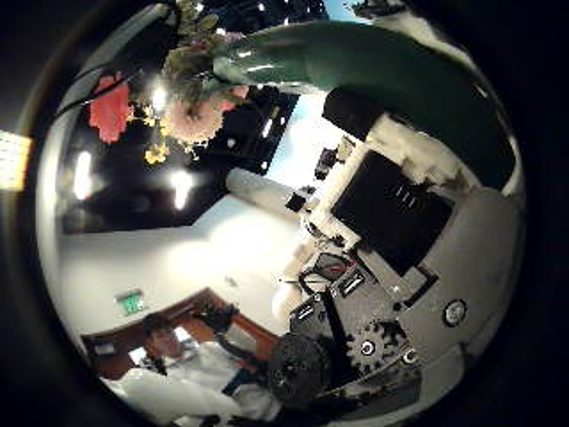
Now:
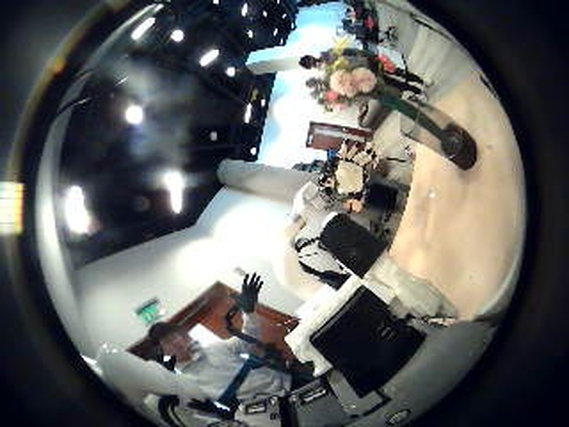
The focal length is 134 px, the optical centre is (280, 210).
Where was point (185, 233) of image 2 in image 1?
[182, 232]
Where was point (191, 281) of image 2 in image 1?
[179, 282]
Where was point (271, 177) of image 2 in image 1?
[277, 193]
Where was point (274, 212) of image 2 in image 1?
[276, 229]
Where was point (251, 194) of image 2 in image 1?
[255, 207]
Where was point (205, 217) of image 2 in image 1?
[204, 220]
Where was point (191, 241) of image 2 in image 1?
[186, 240]
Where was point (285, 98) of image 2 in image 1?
[303, 122]
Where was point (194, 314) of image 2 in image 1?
[178, 314]
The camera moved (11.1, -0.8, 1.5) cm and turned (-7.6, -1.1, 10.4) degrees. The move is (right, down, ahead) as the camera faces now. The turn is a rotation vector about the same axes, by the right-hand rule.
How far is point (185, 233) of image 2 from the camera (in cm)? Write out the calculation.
Match in image 1: (182, 232)
Lens distortion: too large to triangulate
Depth ≈ 230.3 cm
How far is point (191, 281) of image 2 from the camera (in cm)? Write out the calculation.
Match in image 1: (179, 282)
Lens distortion: too large to triangulate
Depth ≈ 142.8 cm
